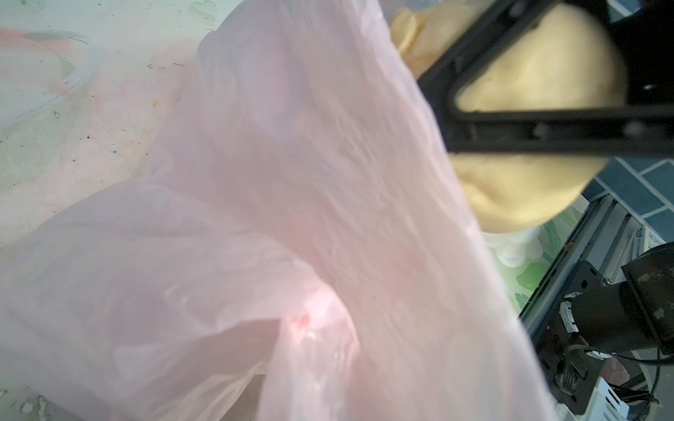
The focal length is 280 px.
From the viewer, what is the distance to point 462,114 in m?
0.072

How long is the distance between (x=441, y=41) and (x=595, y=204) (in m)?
0.595

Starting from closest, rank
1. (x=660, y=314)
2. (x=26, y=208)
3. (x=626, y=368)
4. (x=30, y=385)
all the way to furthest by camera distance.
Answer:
(x=30, y=385) < (x=26, y=208) < (x=660, y=314) < (x=626, y=368)

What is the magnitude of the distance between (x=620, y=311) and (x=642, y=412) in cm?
14.2

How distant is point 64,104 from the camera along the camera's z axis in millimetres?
264

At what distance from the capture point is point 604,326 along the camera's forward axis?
0.298 meters

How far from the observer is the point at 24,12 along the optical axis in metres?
0.299

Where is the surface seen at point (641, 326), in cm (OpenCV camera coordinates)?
(29.2, 10.4, 27.5)

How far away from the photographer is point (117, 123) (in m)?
0.273

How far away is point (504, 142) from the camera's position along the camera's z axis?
7.4cm

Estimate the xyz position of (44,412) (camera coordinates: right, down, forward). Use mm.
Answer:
(-182, 117, 159)

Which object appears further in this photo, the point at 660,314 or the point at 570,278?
the point at 570,278

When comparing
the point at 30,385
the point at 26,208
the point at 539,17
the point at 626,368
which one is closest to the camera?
the point at 539,17

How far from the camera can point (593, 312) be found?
30.9 centimetres

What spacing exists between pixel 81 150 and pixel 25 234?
81 millimetres

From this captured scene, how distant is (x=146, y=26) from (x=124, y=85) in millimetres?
100

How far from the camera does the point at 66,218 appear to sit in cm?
21.2

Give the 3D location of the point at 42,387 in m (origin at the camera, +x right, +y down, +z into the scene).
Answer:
(-0.184, 0.103, 0.161)

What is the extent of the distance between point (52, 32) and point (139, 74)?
0.302ft

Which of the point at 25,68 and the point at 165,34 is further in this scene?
the point at 165,34

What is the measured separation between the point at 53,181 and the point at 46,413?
16.5 centimetres

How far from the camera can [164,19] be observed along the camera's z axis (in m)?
0.365

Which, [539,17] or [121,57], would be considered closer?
[539,17]
